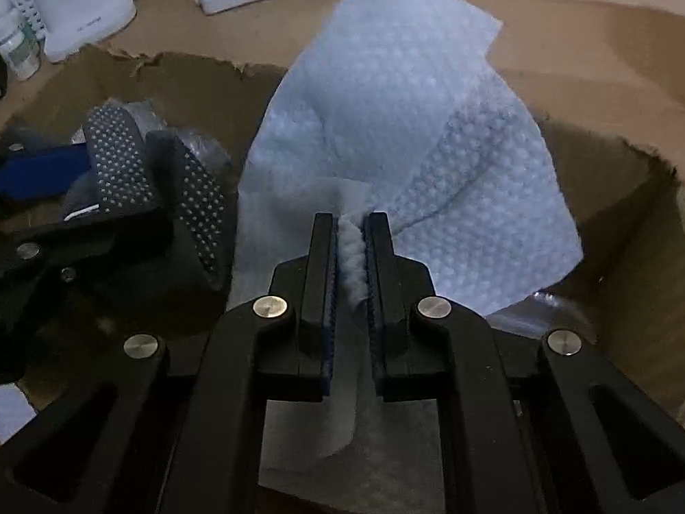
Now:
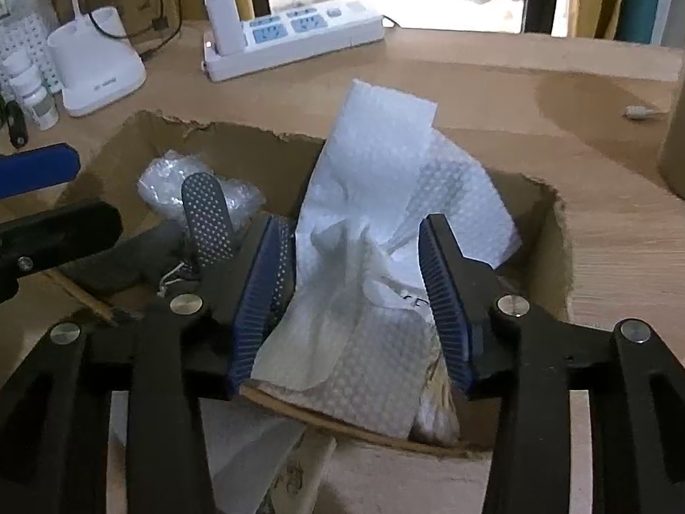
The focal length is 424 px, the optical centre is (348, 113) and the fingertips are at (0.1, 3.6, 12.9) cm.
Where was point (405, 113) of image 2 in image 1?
[438, 25]
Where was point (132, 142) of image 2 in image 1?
[77, 87]
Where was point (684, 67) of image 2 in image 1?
out of view
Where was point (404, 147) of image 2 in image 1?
[431, 79]
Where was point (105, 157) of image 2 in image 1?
[41, 105]
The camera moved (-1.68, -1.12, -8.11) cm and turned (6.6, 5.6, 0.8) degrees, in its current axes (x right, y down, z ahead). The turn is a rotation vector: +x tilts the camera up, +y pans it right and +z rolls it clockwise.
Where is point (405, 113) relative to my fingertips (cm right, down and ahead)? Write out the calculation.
In image 1: (438, 25)
Lens distortion: small
Without the rotation = (438, 25) rotated by (-6.6, -5.6, -0.8) degrees = (393, 75)
Disparity in y = 75 − 113 = -38 px
Pixels from centre = 75 − 113 = -38 px
Depth = (focal length × move down − pixels from centre × move ahead) / disparity = (424 × (-1.12) − (-38) × (-8.11)) / (-38) = (-474.88 − 308.18) / (-38) = -783.06 / (-38) = 20.6 cm
Right of the camera = (x − centre x) × depth / focal length = (405 − 348) × 20.6 / 424 = 2.8 cm
Down from the camera = (y − centre y) × depth / focal length = (113 − 113) × 20.6 / 424 = 0.0 cm
From the fingertips = (right, down, depth) − fingertips = (2.8, 0.0, 20.6) − (0.1, 3.6, 12.9) = (2.7, -3.6, 7.7) cm
Between the fingers? no
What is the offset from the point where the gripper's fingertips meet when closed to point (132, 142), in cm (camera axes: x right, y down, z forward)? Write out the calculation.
In image 1: (77, 87)
Lens distortion: too large to triangulate
Depth by eye ≈ 25.7 cm
Right of the camera ≈ -14.5 cm
Down from the camera ≈ 2.0 cm
From the fingertips = (right, down, depth) − fingertips = (-14.5, 2.0, 25.7) − (0.1, 3.6, 12.9) = (-14.6, -1.6, 12.8) cm
Between the fingers? no
